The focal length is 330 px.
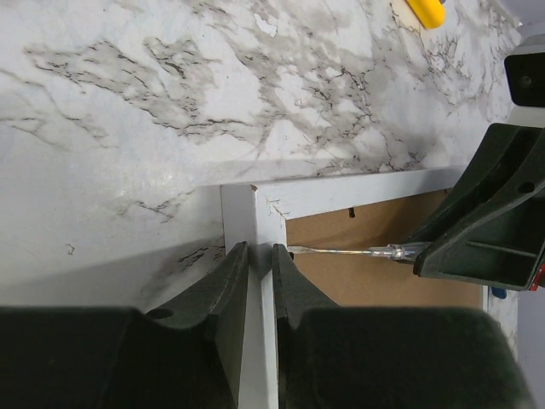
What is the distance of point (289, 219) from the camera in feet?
0.517

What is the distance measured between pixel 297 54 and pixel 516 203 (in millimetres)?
154

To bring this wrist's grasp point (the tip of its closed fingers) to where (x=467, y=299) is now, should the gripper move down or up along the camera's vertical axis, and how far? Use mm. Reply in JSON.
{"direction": "down", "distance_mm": 82}

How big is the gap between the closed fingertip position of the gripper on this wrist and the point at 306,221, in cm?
3.7

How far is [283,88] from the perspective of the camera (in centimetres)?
18.7

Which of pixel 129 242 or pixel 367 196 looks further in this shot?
pixel 367 196

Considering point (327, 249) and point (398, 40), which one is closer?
point (327, 249)

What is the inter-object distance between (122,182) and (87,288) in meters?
0.042

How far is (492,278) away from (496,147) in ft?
0.281

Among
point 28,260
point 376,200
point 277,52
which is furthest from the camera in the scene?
point 376,200

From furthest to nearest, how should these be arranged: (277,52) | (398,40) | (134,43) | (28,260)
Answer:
(398,40) > (277,52) > (134,43) > (28,260)

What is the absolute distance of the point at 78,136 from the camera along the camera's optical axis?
11.9cm

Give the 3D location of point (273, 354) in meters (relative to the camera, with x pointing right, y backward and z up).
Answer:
(-0.001, -0.154, -0.067)

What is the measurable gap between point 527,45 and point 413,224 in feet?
0.455

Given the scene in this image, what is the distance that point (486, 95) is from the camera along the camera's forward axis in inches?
17.32

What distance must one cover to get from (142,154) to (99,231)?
3.4 cm

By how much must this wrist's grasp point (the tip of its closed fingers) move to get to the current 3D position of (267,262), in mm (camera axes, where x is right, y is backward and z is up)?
(3, -1, -5)

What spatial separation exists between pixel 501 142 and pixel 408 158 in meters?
0.081

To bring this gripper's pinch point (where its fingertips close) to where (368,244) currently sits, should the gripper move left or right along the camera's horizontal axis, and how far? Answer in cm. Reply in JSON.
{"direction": "right", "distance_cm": 6.7}

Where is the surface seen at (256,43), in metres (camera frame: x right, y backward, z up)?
(-0.010, -0.173, 0.086)

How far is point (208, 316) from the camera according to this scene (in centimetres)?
7.2

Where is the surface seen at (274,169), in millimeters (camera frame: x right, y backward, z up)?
(0, -185, 21)

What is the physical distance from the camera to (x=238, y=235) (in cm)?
15.5

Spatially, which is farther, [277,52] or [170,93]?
[277,52]

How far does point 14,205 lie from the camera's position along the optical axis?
0.107 m

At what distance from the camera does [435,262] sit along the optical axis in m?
0.192

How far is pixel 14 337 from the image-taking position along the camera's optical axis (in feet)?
0.105
